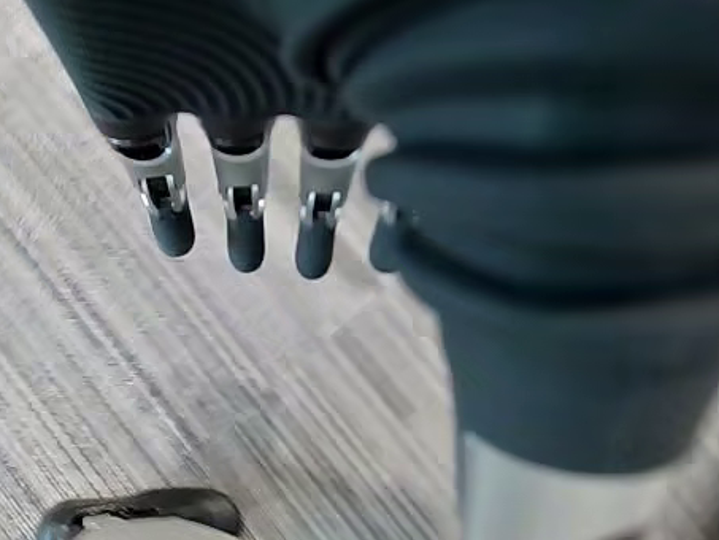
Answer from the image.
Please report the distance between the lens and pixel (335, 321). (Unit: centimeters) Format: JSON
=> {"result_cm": 52}
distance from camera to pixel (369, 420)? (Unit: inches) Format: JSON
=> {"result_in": 19}
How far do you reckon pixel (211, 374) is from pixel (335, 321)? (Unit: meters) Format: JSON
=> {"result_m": 0.14}
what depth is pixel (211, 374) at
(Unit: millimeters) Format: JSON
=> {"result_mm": 466}
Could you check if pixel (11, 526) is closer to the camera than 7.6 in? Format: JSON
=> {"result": false}
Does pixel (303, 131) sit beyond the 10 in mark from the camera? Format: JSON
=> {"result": false}
